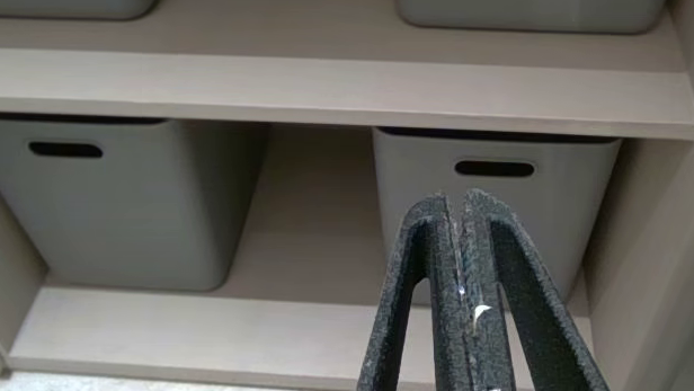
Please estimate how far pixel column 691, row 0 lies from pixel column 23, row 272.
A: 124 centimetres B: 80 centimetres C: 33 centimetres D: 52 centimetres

B

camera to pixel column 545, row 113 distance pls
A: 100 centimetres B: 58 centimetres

B

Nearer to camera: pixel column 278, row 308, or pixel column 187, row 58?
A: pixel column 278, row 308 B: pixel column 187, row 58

B

